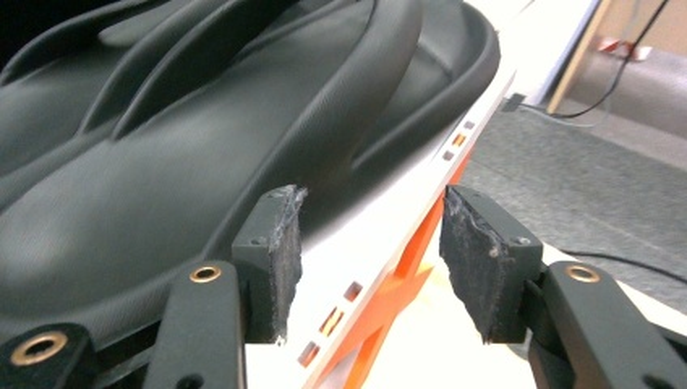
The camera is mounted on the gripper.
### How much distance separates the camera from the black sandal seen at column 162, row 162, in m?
roughly 0.182m

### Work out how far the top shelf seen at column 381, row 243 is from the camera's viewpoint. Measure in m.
roughly 0.149m

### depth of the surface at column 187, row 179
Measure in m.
roughly 0.174m

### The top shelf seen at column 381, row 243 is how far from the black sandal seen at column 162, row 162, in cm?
roughly 12.1cm

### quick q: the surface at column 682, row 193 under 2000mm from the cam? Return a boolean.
true

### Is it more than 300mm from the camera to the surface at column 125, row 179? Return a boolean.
false

